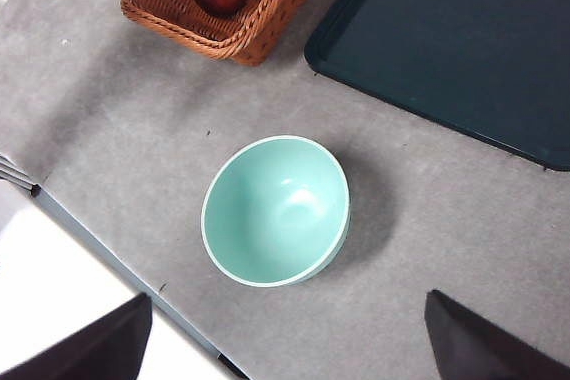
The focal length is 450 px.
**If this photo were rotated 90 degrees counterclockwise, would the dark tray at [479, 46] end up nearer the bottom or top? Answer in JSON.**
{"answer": "top"}

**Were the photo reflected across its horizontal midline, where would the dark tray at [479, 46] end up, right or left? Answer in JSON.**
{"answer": "right"}

